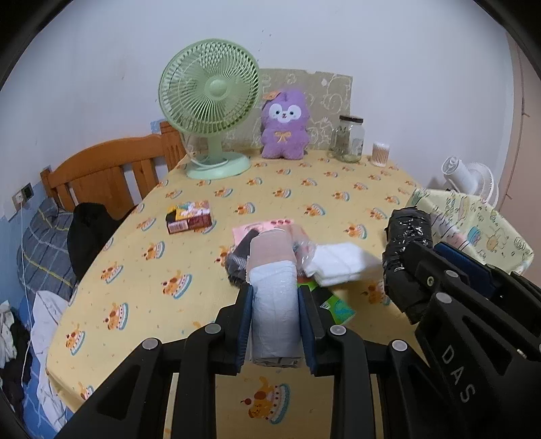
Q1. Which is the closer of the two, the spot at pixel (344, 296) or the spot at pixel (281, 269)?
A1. The spot at pixel (281, 269).

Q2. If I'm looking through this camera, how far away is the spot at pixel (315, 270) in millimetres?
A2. 188 millimeters.

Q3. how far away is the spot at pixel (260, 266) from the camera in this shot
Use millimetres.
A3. 130 millimeters.

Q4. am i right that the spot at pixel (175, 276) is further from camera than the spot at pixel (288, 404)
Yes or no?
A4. Yes.

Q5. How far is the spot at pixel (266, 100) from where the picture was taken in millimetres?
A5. 547 millimeters.

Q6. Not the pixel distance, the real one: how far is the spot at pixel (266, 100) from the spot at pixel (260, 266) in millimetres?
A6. 607 millimeters.

